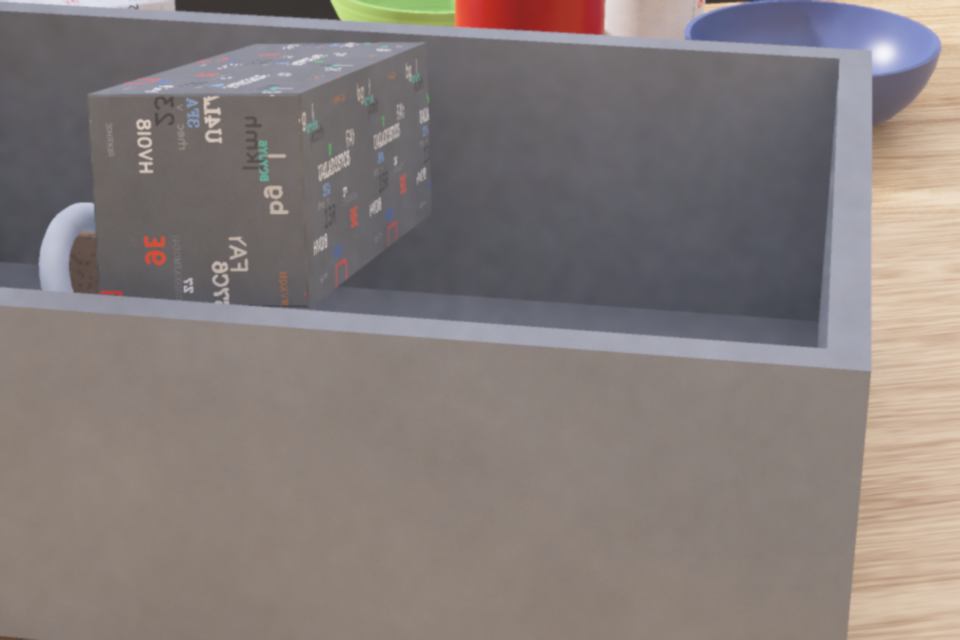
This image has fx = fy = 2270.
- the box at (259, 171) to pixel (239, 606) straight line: 13.9 cm
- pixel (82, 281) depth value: 91.4 cm
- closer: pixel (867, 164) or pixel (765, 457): pixel (765, 457)
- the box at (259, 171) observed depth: 71.0 cm
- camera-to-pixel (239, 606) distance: 72.6 cm
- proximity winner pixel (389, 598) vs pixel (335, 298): pixel (389, 598)
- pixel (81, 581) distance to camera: 73.1 cm
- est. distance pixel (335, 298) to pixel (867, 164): 27.0 cm
